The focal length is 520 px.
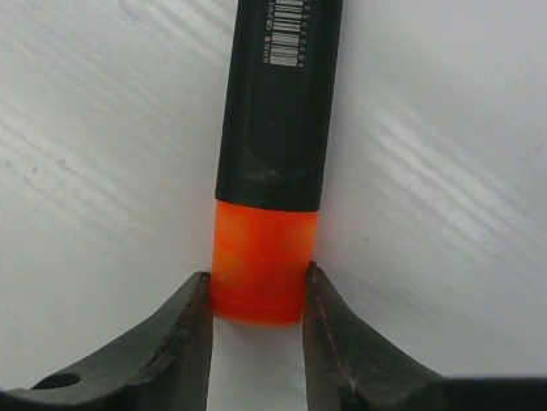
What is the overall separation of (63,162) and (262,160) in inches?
2.36

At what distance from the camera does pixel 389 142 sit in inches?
5.42

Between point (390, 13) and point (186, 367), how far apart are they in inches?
3.85

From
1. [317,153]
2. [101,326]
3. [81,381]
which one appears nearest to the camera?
[81,381]

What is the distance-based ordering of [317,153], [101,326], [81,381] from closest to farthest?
1. [81,381]
2. [317,153]
3. [101,326]

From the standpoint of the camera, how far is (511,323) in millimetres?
145

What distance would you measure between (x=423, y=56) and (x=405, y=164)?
0.028m

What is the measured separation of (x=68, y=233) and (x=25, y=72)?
4.6 cm

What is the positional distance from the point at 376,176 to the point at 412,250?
0.93 inches

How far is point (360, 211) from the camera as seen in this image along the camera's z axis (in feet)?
0.467

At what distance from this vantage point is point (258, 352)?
15.4 cm

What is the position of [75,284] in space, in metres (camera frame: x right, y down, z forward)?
(-0.059, 0.024, 0.155)

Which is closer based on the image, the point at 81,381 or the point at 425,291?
the point at 81,381

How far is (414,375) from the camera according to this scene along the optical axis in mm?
74

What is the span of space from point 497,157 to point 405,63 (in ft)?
0.115

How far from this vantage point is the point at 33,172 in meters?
0.148

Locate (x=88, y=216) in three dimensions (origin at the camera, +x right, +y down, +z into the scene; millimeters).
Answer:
(-54, 3, 150)

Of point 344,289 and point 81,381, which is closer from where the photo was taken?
point 81,381

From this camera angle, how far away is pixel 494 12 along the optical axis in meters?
0.129

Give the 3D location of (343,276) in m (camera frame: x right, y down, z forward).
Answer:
(0.020, 0.020, 0.147)

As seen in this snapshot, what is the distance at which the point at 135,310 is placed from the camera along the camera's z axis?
0.155 m

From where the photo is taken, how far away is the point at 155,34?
0.450 ft
